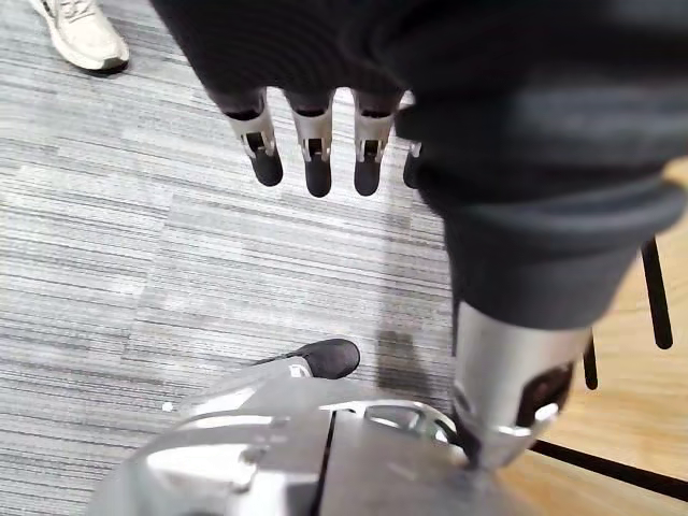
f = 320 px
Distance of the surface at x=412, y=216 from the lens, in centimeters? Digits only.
74
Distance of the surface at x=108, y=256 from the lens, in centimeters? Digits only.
60
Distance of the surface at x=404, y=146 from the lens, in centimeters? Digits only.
78
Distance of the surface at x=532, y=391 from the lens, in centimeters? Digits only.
7
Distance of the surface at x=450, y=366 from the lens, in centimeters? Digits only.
67
